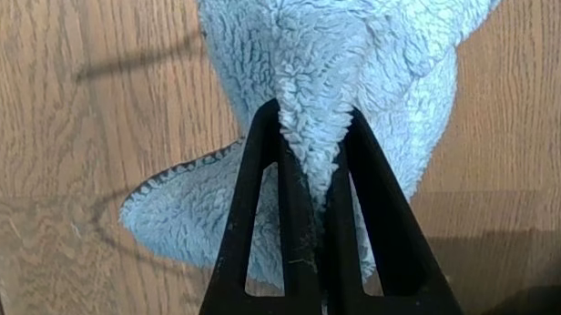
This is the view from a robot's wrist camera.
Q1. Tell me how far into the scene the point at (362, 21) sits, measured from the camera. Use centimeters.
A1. Roughly 12.6 centimeters from the viewpoint.

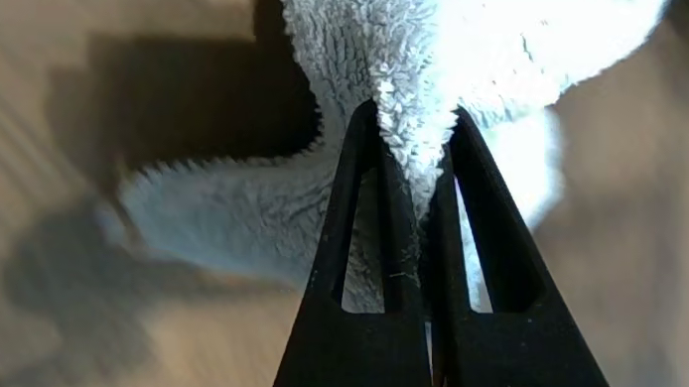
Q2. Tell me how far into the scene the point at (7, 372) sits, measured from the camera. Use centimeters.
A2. Roughly 22.0 centimeters from the viewpoint.

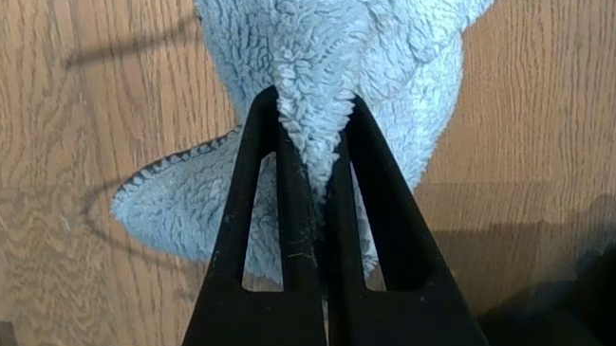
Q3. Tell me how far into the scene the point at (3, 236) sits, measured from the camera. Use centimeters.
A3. Roughly 54.3 centimeters from the viewpoint.

